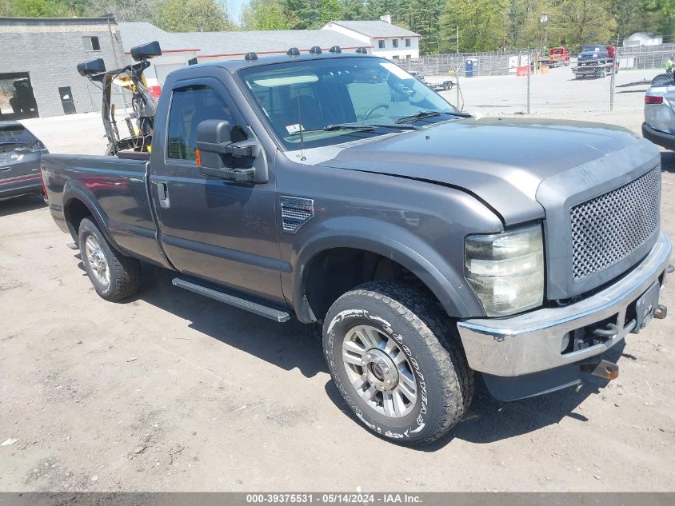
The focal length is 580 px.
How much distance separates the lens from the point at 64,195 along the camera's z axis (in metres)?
5.76

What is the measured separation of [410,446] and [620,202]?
5.62ft

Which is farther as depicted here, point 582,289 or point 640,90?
point 640,90

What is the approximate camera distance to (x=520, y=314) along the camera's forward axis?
2675mm

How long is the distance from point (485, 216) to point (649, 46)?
48.9 metres

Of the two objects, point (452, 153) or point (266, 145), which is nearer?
point (452, 153)

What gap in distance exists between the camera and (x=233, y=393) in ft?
13.0

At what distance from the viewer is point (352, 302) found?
314 cm

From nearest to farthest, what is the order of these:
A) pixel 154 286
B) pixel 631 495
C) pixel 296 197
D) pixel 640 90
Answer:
pixel 631 495 → pixel 296 197 → pixel 154 286 → pixel 640 90

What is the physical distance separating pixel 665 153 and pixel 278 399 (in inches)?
360

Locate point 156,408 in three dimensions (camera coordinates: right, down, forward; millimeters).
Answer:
(-1215, 1041, 3882)

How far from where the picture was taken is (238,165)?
357cm

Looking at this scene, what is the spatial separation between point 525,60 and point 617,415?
171 feet

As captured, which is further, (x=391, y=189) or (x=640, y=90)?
(x=640, y=90)

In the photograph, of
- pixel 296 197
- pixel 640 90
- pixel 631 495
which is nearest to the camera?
pixel 631 495

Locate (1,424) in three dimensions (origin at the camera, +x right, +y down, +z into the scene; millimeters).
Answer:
(-2237, 1143, 3849)

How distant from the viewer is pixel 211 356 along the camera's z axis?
4548mm

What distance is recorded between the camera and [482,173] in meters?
2.70

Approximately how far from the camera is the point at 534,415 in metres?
3.42

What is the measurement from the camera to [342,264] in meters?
3.56

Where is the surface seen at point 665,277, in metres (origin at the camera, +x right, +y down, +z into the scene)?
(1.96, 0.15, 3.47)

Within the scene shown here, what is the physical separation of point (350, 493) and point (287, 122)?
220 centimetres

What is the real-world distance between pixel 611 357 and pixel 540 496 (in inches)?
58.1
